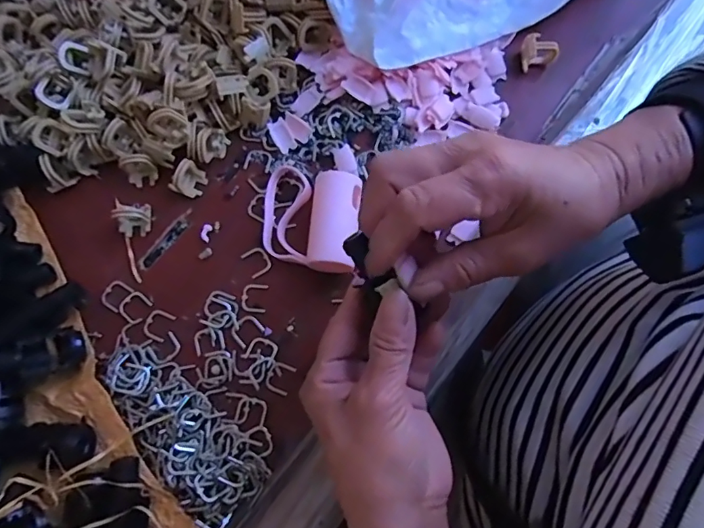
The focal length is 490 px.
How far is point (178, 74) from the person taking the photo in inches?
13.08

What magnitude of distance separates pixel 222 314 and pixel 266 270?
40 mm

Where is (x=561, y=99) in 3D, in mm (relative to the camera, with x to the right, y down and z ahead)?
(154, -121, 357)

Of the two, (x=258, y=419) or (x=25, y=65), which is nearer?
(x=258, y=419)

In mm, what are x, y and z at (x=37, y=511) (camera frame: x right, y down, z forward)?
(-171, 134, 264)

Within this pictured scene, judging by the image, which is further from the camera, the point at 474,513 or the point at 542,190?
the point at 474,513

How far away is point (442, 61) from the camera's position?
348 mm

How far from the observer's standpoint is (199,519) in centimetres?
28.5

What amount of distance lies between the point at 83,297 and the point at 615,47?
16.62 inches

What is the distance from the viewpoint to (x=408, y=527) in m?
0.21

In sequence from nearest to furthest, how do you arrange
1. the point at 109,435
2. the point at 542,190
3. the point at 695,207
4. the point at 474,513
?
1. the point at 542,190
2. the point at 695,207
3. the point at 109,435
4. the point at 474,513

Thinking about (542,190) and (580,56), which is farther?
(580,56)

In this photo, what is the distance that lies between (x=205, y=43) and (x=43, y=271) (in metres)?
0.19

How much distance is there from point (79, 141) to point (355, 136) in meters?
0.19

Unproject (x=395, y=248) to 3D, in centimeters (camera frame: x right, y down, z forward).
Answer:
(1.8, -0.6, 20.1)

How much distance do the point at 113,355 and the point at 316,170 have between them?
183 millimetres

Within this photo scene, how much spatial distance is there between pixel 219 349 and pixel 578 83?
12.66 inches

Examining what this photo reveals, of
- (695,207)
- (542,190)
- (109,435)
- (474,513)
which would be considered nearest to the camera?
(542,190)

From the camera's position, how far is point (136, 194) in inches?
13.44

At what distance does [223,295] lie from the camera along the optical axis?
1.067 feet

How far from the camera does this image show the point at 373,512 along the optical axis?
0.20m

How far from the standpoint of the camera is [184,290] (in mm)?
327

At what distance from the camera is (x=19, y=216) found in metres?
0.34
